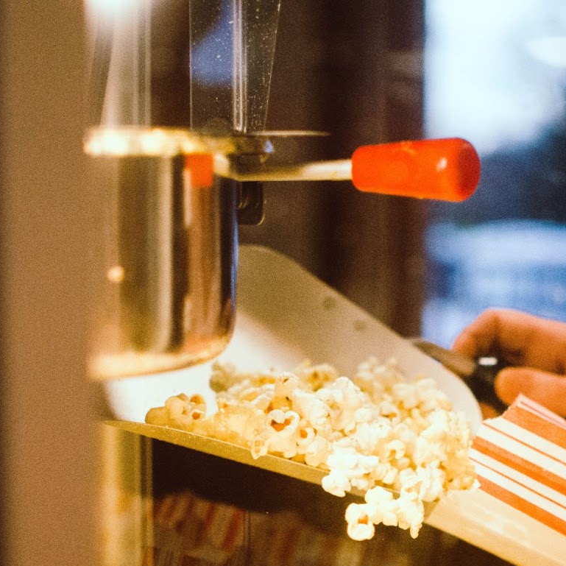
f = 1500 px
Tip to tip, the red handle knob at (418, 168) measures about 80 millimeters.
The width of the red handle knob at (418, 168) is 35 millimeters.
